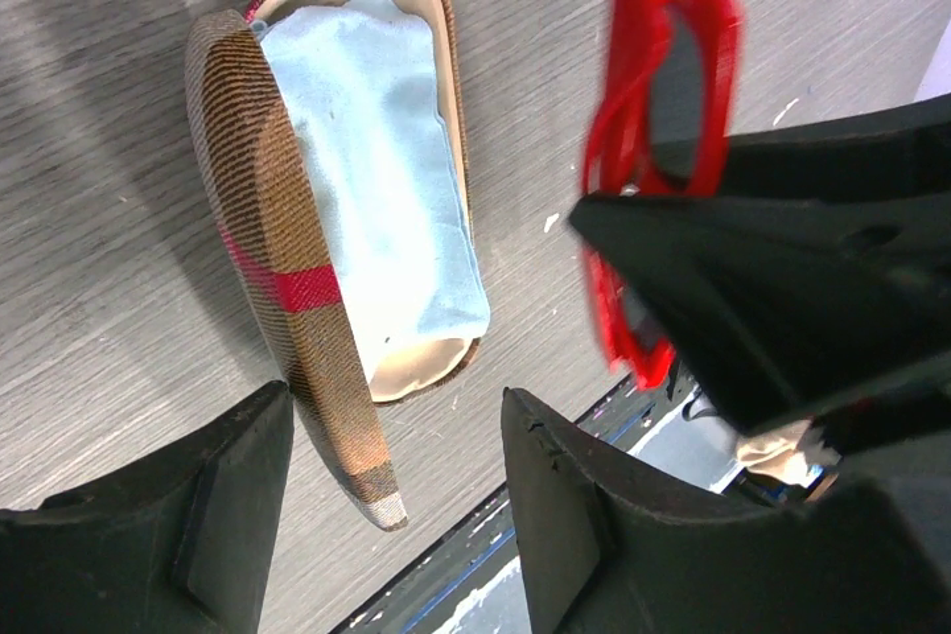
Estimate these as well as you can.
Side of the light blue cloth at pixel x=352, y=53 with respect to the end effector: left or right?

To reach the light blue cloth at pixel x=352, y=53, the hand has to go left.

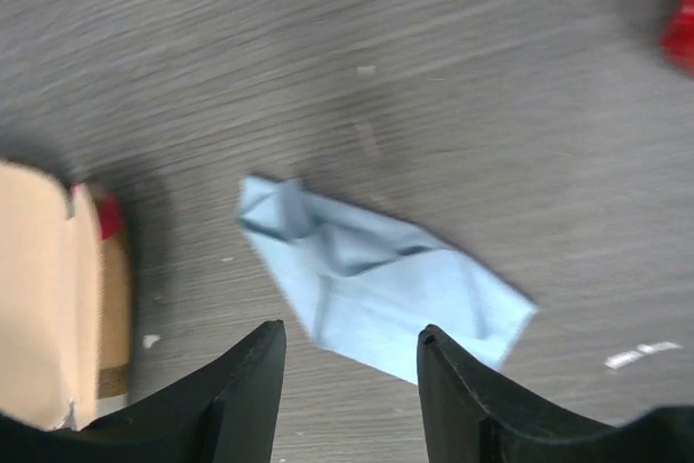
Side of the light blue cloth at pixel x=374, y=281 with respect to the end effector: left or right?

To reach the light blue cloth at pixel x=374, y=281, the hand has to go right.

